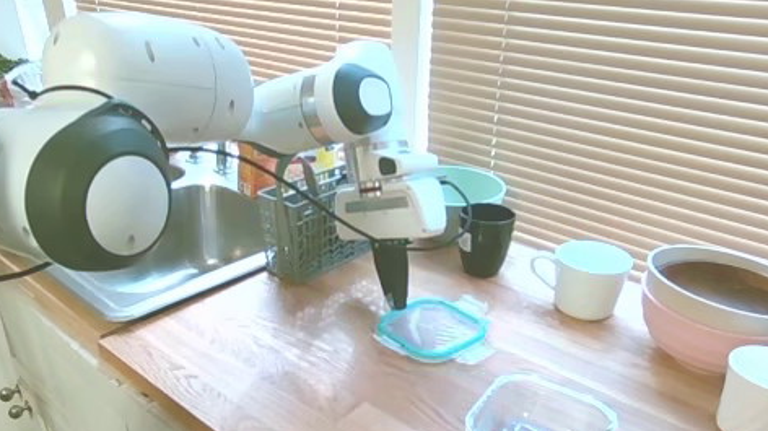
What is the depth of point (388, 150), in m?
0.813
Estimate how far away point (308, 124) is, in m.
0.748
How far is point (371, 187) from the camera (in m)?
0.838
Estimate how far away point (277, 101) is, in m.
0.760
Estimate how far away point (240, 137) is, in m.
0.746
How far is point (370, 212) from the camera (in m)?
0.867
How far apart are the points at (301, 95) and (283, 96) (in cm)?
2.8
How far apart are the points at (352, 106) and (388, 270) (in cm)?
24.1
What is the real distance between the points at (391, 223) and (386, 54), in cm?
21.4
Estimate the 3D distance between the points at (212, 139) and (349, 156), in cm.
29.4
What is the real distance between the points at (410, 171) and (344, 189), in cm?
15.0
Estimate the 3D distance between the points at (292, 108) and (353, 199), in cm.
18.4
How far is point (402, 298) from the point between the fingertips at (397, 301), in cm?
1.1
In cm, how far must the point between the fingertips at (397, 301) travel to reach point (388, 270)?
4.8
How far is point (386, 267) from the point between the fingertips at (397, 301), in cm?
5.2
